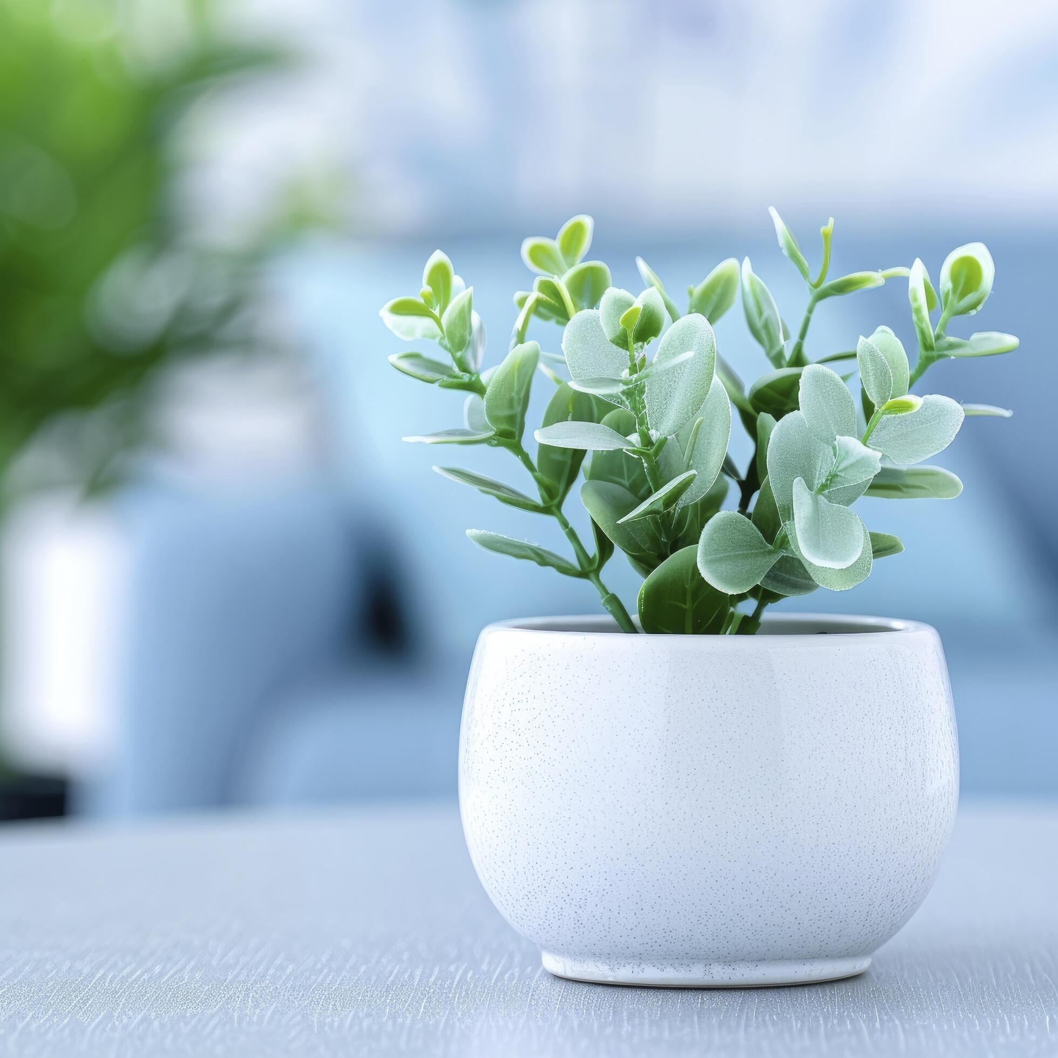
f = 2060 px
By real-world size, the winner out of the potted plant at <705, 691> and the pot rim is the potted plant.
Measured end to end, the eucalyptus sprig at <693, 421> is approximately 0.115 metres.
As far as I can tell, the pot rim is 0.425 metres from the camera.
The straight-line distance between the eucalyptus sprig at <693, 421> and the potted plant at <705, 691> is 0.052 metres.
From the viewpoint of this photo, the eucalyptus sprig at <693, 421> is 0.390 metres away.
distance from the pot base at <706, 974> to the green stem at <576, 543> is roughly 0.086 metres
